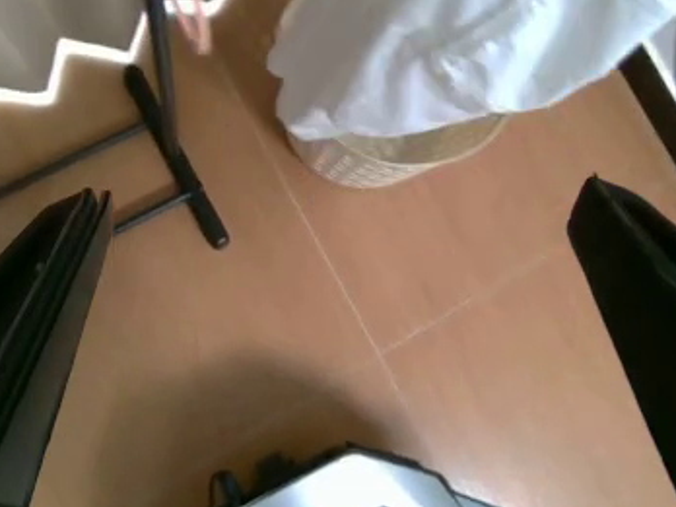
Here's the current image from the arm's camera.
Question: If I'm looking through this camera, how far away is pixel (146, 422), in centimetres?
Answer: 117.8 centimetres.

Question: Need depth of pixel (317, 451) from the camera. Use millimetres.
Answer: 1233 millimetres.

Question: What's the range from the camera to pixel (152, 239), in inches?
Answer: 48.5 inches.

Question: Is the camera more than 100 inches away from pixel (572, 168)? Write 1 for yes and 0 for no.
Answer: 0

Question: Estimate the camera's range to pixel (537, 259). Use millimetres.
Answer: 1405 millimetres.

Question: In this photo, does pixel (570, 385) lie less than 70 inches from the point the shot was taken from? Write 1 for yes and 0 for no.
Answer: 1

